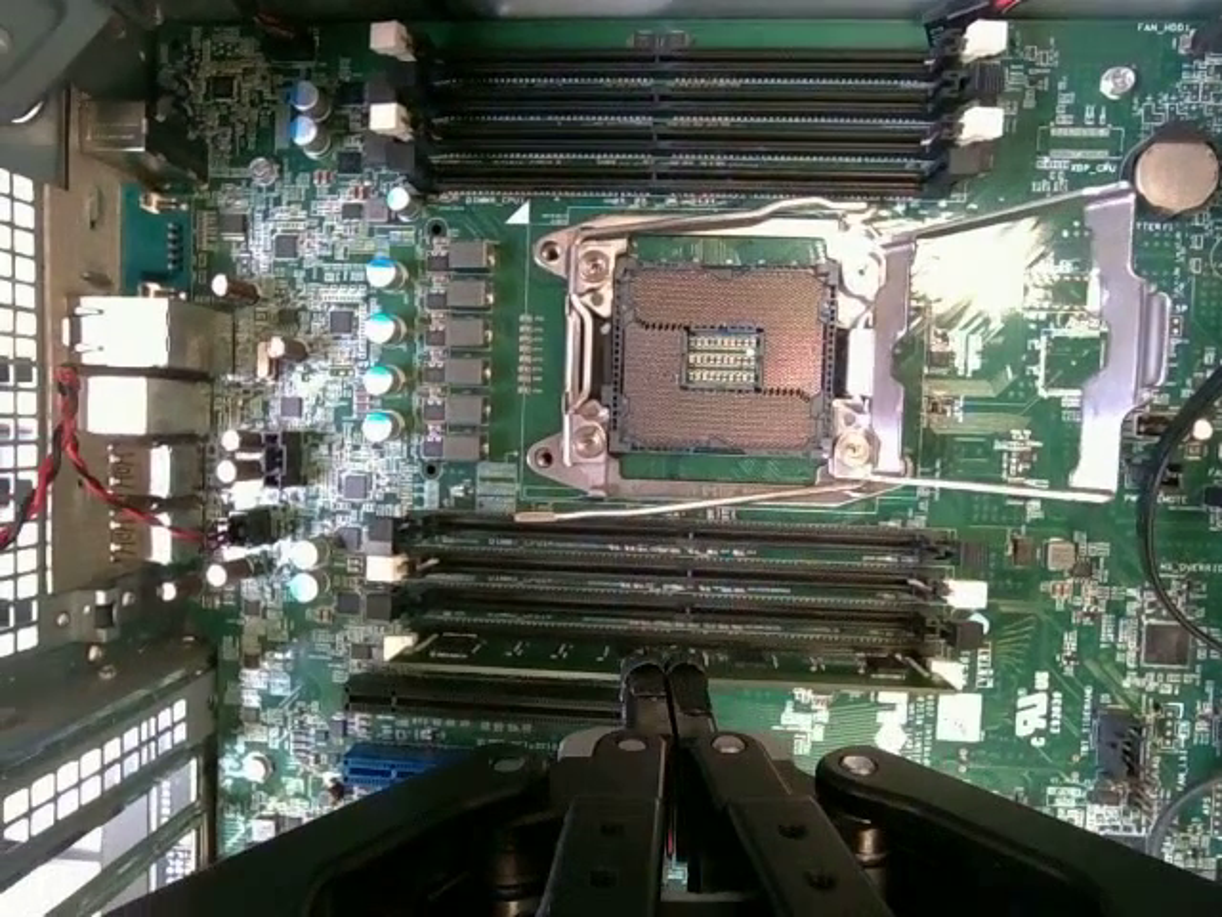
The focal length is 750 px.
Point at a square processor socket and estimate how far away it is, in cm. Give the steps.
Pixel: (722, 348)
Opposite edges: (613, 355), (829, 364)
Size in pixels = sqrt((829 - 613)^2 + (364 - 355)^2) = 216 px
True size: about 5.7 cm
Distance from the camera = focal length * true size / size in pixels = 750 * 5.7 / 216 = 19.8 cm
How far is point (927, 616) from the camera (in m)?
0.191
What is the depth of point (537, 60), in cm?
20.0
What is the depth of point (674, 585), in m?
0.203
